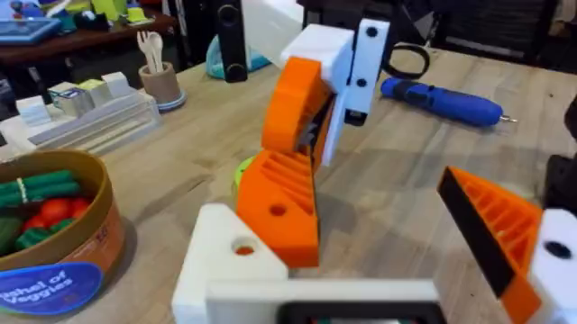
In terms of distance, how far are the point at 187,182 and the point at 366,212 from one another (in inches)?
9.22

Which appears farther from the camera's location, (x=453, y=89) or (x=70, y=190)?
(x=453, y=89)

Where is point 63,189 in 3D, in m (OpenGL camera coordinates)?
(-0.215, -0.023, -0.318)

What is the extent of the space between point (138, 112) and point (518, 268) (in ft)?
1.749

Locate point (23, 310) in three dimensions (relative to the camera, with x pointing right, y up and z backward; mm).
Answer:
(-214, -119, -268)

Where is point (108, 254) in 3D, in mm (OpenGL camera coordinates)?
(-162, -81, -299)

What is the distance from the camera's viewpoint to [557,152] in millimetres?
492

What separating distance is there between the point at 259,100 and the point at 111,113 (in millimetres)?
252

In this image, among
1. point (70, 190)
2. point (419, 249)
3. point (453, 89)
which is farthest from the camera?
point (453, 89)

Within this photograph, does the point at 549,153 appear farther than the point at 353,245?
Yes

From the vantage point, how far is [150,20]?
1432 millimetres

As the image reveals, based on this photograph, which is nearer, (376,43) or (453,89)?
(376,43)

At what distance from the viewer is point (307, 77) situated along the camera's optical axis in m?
0.174

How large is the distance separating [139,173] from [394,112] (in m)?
0.431

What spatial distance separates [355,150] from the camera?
0.497 m

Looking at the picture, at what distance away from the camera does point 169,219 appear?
387 mm

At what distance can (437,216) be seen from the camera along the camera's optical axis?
1.279 feet

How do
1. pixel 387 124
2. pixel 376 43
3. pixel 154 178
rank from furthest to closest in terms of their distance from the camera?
pixel 387 124
pixel 154 178
pixel 376 43

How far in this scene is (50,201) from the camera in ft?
1.020

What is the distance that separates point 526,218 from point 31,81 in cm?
271.9

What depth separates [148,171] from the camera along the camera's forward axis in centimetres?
45.7

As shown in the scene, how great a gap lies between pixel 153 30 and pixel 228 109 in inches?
42.29

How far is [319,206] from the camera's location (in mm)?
404
